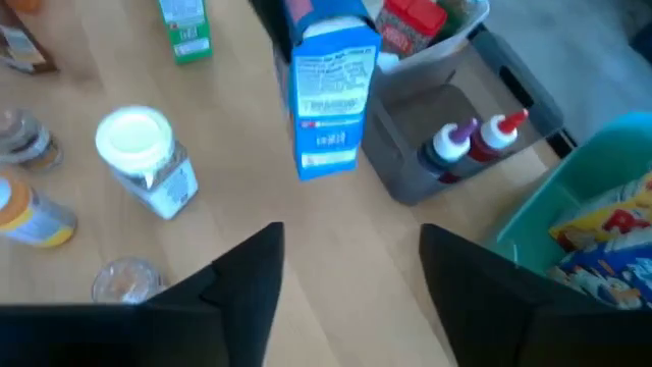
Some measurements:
Which way must the camera pan, right or left, for the small jar seen at [31, 149] to arrive at the middle of the frame? Left.
Which way, right or left in the image, would the white-capped jar seen at [141, 151] be shoved if the small jar seen at [31, 149] were pushed straight into it? Right.
Turned upside down, would this picture show the white-capped jar seen at [141, 151] on the gripper's right? Yes.
Imagine arms parked at each side of the frame. Which arm, right or left, would need to stretch more to reach the teal bin seen at [609, 161]? Left.
